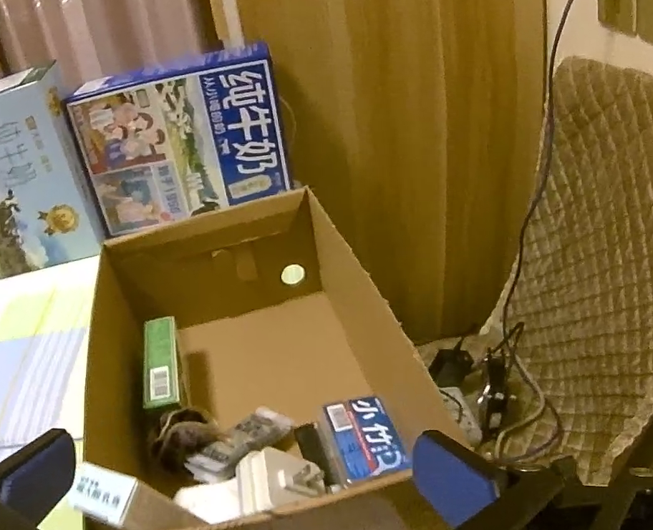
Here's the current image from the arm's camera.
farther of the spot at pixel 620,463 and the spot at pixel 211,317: spot at pixel 620,463
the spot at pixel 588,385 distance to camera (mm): 727
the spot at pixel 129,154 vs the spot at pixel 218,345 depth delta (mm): 139
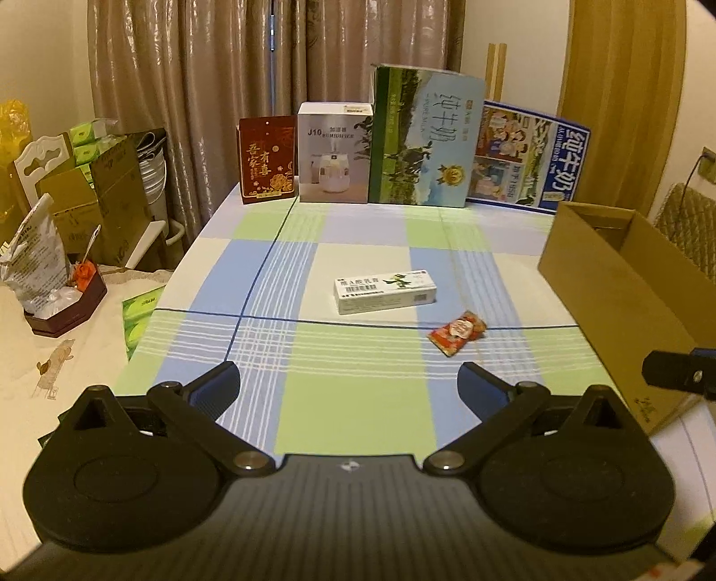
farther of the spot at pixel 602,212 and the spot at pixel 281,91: spot at pixel 281,91
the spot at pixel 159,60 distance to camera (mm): 1082
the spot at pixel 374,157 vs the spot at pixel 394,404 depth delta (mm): 270
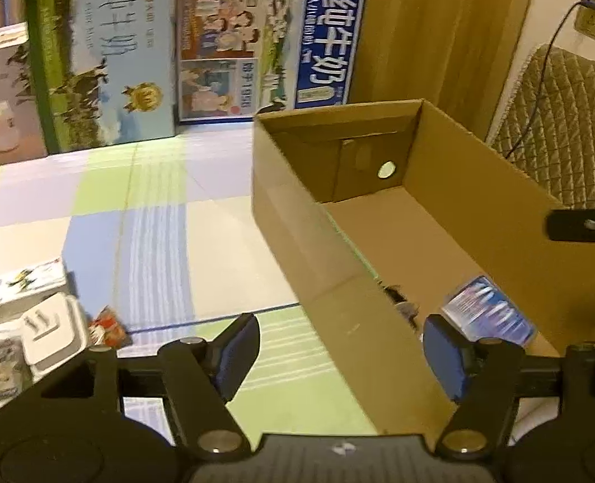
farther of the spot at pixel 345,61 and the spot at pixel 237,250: spot at pixel 345,61
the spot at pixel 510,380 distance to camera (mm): 76
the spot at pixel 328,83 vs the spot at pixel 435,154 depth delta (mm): 162
